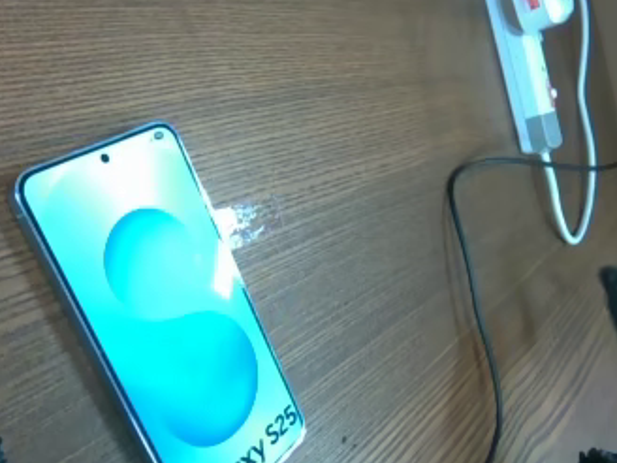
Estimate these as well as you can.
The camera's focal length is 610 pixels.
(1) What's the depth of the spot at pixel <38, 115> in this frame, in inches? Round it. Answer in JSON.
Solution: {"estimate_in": 8}
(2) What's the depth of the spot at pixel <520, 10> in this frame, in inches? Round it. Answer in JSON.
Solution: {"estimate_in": 20}
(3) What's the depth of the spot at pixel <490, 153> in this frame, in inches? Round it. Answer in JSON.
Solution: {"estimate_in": 19}
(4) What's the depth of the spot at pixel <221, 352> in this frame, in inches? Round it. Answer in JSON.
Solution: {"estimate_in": 9}
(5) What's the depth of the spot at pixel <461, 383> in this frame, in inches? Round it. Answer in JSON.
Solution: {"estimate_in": 16}
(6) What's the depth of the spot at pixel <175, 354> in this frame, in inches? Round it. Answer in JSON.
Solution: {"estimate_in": 9}
